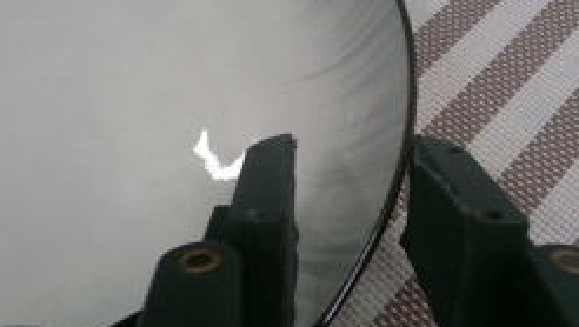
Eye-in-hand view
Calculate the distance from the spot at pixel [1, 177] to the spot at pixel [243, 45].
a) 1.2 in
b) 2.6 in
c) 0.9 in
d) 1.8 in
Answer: b
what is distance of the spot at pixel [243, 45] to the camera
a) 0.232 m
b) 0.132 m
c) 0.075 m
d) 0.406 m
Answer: b
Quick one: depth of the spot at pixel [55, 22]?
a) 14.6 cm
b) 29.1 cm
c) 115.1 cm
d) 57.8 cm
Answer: a
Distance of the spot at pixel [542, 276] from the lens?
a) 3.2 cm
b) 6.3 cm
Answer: b
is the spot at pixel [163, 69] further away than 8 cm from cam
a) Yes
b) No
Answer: a
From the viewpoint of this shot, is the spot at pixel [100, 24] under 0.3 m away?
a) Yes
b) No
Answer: a
